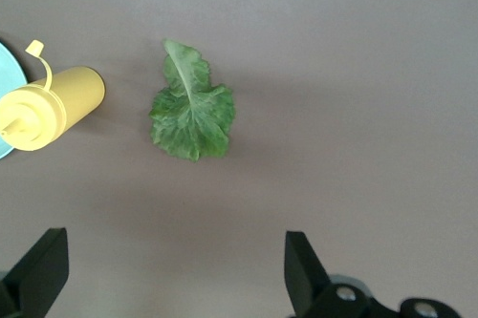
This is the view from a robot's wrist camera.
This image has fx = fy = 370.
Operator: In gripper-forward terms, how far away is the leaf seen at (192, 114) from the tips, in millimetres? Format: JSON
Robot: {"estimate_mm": 340}
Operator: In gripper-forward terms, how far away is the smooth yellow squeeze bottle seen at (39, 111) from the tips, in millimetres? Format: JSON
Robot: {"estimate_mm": 195}
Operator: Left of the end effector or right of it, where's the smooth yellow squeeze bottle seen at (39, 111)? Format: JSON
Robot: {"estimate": "left"}
